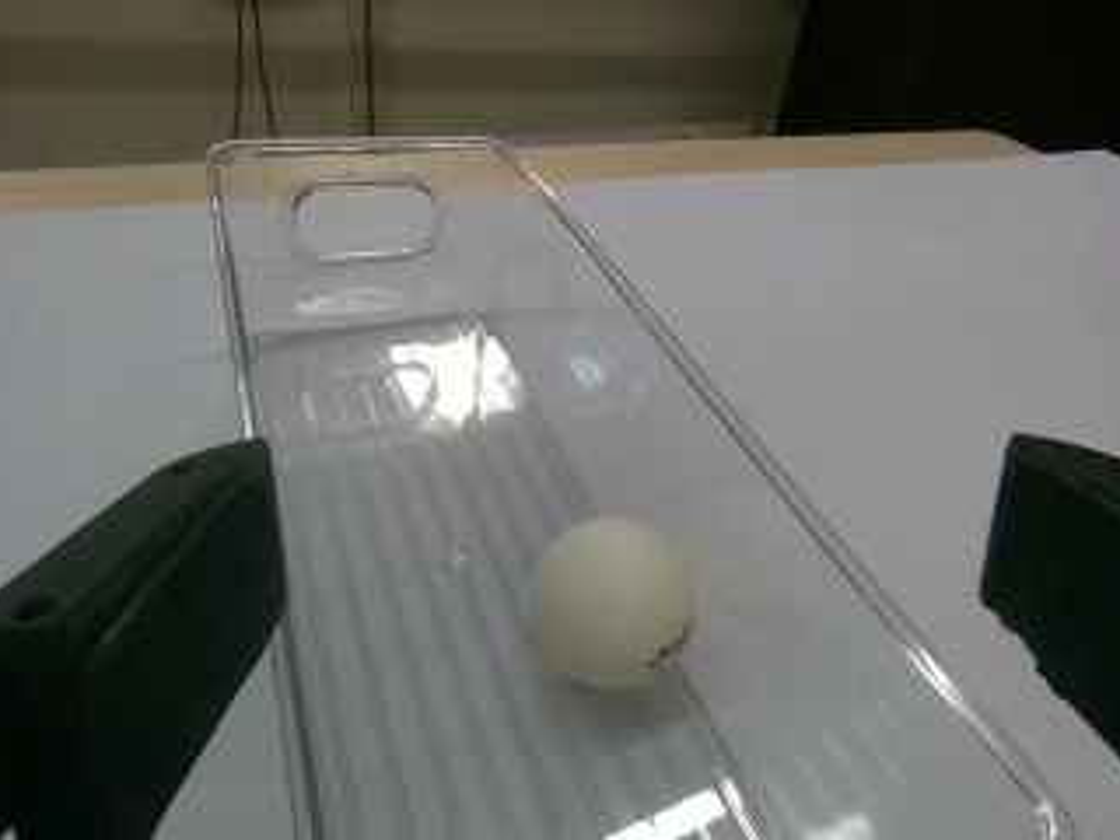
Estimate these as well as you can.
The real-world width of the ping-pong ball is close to 4 cm.
